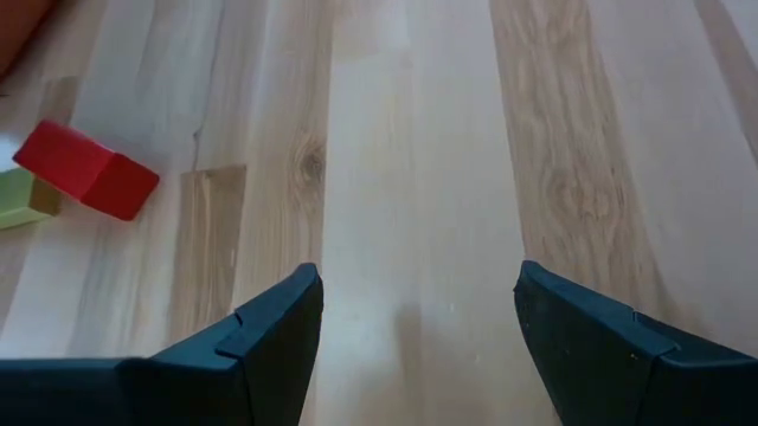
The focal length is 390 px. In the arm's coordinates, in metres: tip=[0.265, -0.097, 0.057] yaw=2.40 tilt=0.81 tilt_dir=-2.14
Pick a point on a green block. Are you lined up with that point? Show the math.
Green block: pixel (30, 199)
Going straight down, the gripper lands at: (431, 318)
Offset right in the picture ≈ -0.214 m
Offset up in the picture ≈ 0.070 m
Picture right, in the arm's axes = (cos(yaw), sin(yaw)) = (cos(2.40), sin(2.40)) = (-0.737, 0.675)
Picture up, in the arm's axes = (-sin(yaw), cos(yaw)) = (-0.675, -0.737)
Move = offset right × picture right + offset up × picture up = -0.214 × (-0.737, 0.675) + 0.070 × (-0.675, -0.737) = (0.110, -0.196) m
New position = tip + move = (0.265, -0.097) + (0.110, -0.196) = (0.375, -0.293) m
Length of the move = √(0.110² + (-0.196)²) = 0.225 m
Lined up (within 0.02 m)? 0.225 ≥ 0.02, so no
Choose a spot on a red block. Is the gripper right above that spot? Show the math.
Red block: pixel (88, 170)
Going straight down, the gripper lands at: (431, 318)
Offset right in the picture ≈ -0.161 m
Offset up in the picture ≈ 0.071 m
Picture right, in the arm's axes = (cos(yaw), sin(yaw)) = (cos(2.40), sin(2.40)) = (-0.737, 0.675)
Picture up, in the arm's axes = (-sin(yaw), cos(yaw)) = (-0.675, -0.737)
Move = offset right × picture right + offset up × picture up = -0.161 × (-0.737, 0.675) + 0.071 × (-0.675, -0.737) = (0.071, -0.161) m
New position = tip + move = (0.265, -0.097) + (0.071, -0.161) = (0.336, -0.258) m
Length of the move = √(0.071² + (-0.161)²) = 0.176 m
Lined up (within 0.02 m)? 0.176 ≥ 0.02, so no
